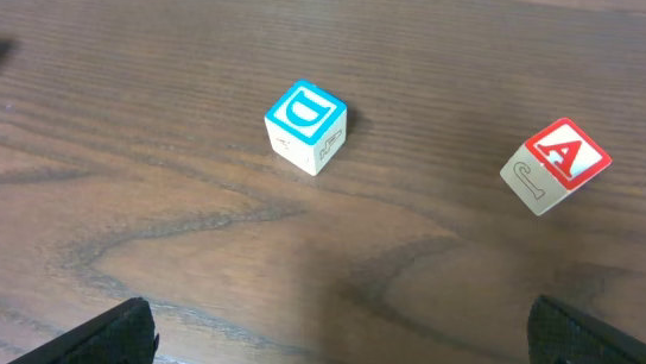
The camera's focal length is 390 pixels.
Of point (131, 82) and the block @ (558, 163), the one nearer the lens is the block @ (558, 163).
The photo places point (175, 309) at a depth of 17 cm.
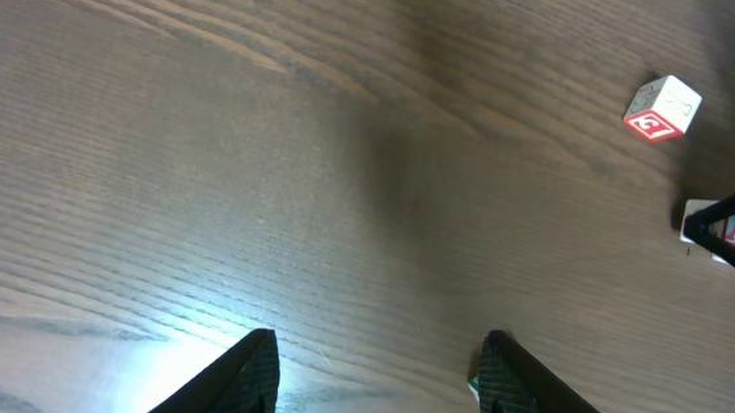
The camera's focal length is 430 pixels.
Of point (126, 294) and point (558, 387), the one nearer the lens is point (558, 387).
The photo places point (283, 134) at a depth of 27 cm.
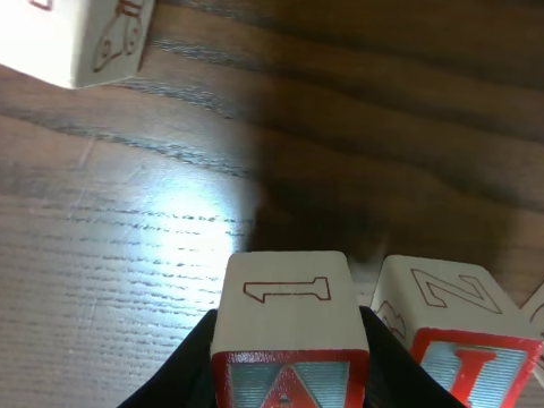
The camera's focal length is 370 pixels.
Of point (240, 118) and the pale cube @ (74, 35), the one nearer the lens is the pale cube @ (74, 35).
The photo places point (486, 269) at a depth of 11 cm.
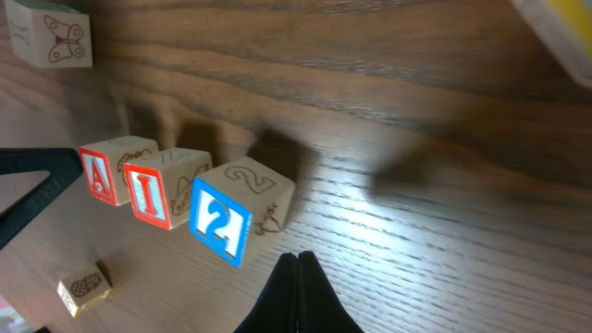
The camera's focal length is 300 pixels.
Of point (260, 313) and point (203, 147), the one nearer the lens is point (260, 313).
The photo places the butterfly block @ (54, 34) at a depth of 16 cm.
